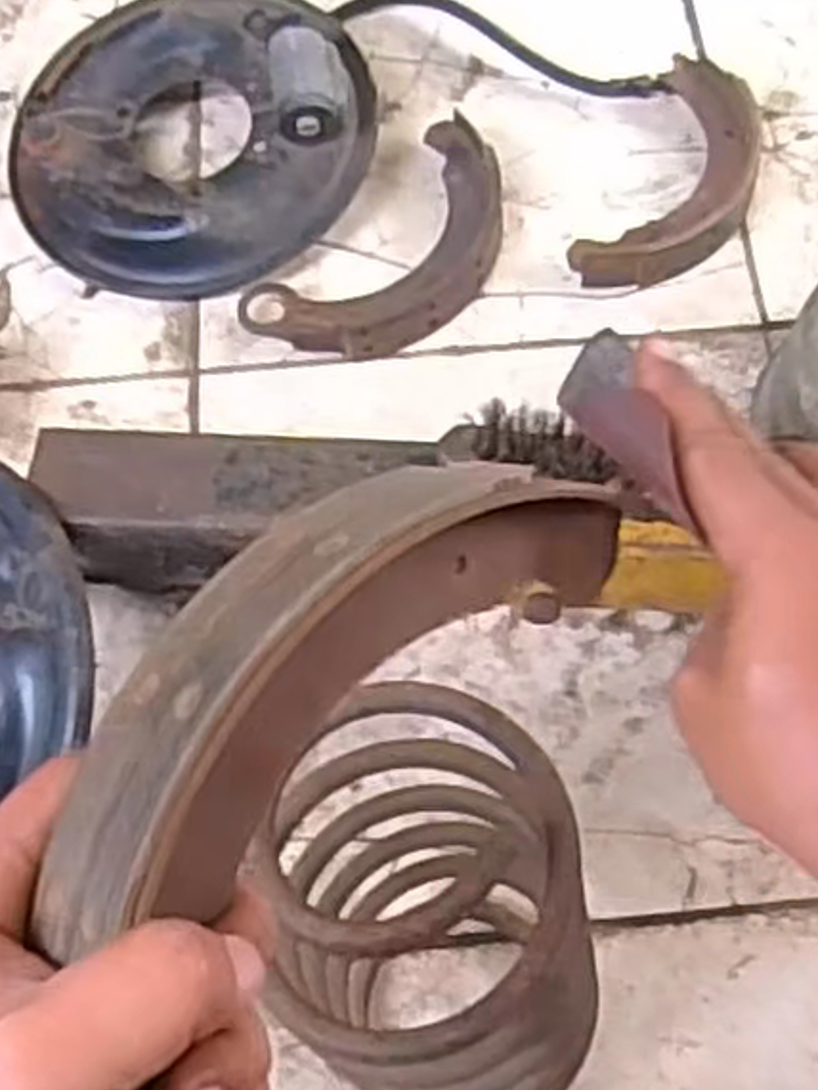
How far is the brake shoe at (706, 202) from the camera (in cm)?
98.8
